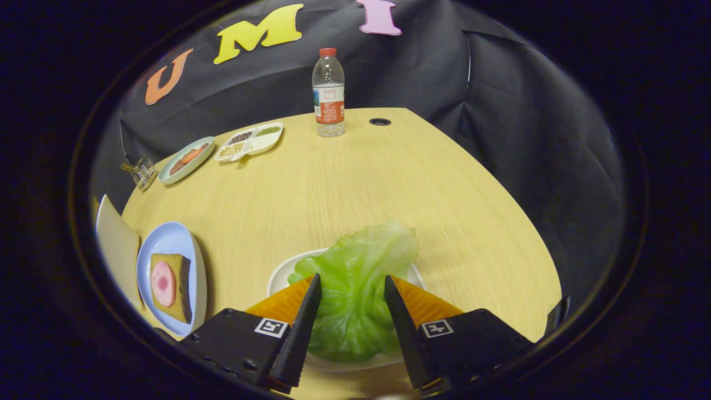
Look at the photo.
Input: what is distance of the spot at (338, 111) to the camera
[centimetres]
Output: Around 31.7 centimetres.
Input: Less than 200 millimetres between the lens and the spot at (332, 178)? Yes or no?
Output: No.
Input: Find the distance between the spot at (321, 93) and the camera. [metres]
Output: Around 0.271 metres.
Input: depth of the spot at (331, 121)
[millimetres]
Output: Around 328 millimetres.
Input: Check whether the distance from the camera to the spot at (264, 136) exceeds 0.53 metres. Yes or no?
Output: No.
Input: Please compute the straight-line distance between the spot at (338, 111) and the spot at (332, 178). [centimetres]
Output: Around 18.1 centimetres.
